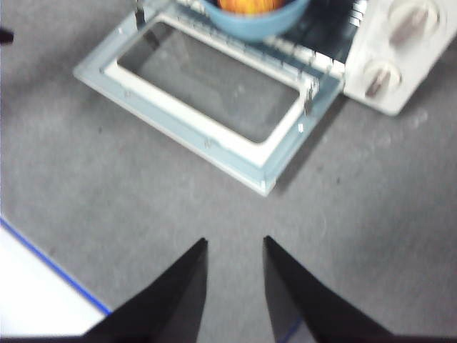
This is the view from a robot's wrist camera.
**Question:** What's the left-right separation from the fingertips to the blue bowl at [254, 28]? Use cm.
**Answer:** Right by 1.9 cm

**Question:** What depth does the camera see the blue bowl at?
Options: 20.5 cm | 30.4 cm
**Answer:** 30.4 cm

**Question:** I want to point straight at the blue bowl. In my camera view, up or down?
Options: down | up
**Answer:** up

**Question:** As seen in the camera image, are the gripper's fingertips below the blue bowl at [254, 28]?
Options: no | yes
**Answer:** yes

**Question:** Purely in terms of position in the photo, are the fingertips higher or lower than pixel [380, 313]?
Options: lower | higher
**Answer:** higher

